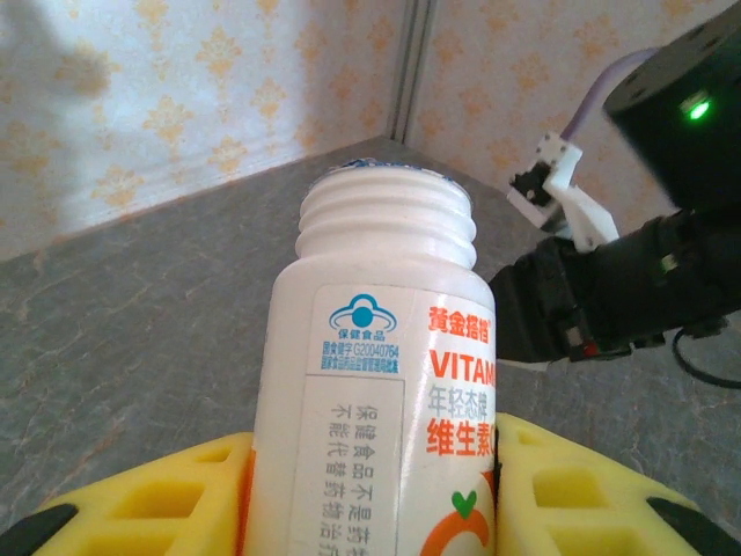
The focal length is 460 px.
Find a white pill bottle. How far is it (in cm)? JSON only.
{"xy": [374, 454], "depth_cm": 6.2}
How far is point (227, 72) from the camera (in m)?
0.537
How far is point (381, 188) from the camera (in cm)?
7.8
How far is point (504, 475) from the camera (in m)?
0.068
